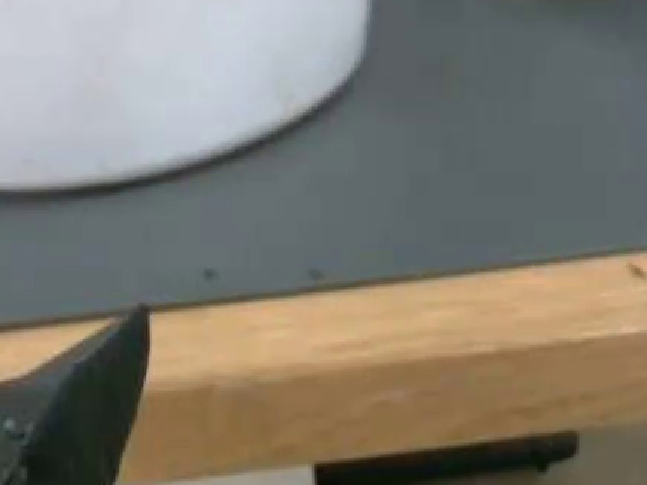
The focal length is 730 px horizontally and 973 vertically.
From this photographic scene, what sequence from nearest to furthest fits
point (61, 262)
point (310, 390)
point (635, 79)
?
point (310, 390) < point (61, 262) < point (635, 79)

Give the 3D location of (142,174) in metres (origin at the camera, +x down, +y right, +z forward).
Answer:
(-0.016, -0.061, 0.253)

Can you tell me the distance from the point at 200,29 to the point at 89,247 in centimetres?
6.2

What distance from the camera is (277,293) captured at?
0.196 metres

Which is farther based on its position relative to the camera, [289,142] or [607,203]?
[289,142]

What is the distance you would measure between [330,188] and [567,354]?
92 millimetres

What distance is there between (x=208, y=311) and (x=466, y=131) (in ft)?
0.361

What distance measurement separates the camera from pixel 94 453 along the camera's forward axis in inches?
4.34

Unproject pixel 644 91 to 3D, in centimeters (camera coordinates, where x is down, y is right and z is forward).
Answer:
(-4.2, 11.9, 26.7)

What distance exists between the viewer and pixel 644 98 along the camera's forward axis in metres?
0.263

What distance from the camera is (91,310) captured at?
0.200 m

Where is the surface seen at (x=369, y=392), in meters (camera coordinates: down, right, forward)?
(0.027, 0.011, 0.175)

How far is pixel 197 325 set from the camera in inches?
7.52

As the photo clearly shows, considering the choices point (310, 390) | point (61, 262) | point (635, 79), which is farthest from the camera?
point (635, 79)

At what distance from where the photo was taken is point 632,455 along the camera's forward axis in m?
1.225

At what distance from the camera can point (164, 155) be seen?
0.825ft

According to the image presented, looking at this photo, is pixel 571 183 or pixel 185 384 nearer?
pixel 185 384

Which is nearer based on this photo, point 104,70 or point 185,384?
point 185,384

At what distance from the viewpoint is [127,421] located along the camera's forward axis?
0.124 meters

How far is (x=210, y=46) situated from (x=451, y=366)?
0.118 meters

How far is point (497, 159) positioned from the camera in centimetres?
24.0

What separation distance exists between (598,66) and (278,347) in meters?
0.176
